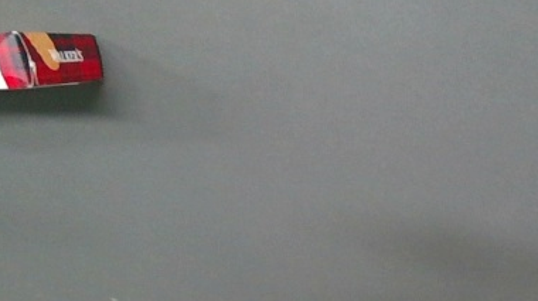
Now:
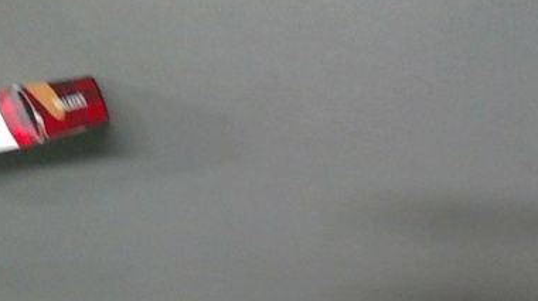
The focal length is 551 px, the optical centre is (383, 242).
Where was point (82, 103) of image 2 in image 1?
[79, 58]
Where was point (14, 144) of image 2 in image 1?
[4, 86]
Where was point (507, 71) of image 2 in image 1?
[493, 94]
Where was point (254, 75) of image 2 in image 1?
[250, 59]
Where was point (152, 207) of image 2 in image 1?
[131, 170]
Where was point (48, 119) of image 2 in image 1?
[41, 67]
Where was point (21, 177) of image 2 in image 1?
[7, 121]
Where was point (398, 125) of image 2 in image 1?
[382, 129]
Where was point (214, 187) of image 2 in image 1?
[195, 161]
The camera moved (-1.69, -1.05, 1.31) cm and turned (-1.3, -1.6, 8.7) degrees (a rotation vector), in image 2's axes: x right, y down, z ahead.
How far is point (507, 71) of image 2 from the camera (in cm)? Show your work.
In image 1: (493, 94)
Lens distortion: small
Without the rotation = (493, 94) rotated by (1.3, 1.6, -8.7) degrees = (485, 63)
Parallax in x = 485 - 507 = -22 px
Pixels from centre = 485 - 383 = 102 px
Depth = (focal length * move right - pixels from centre * move ahead) / parallax = (551 * (-1.69) - 102 * 1.31) / (-22) = (-931.19 - 133.62) / (-22) = -1064.81 / (-22) = 48.4 cm
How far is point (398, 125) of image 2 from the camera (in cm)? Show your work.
In image 1: (382, 129)
Lens distortion: small
Without the rotation = (382, 129) rotated by (1.3, 1.6, -8.7) degrees = (379, 116)
Parallax in x = 379 - 398 = -19 px
Pixels from centre = 379 - 383 = -4 px
Depth = (focal length * move right - pixels from centre * move ahead) / parallax = (551 * (-1.69) - (-4) * 1.31) / (-19) = (-931.19 - (-5.24)) / (-19) = -925.95 / (-19) = 48.7 cm
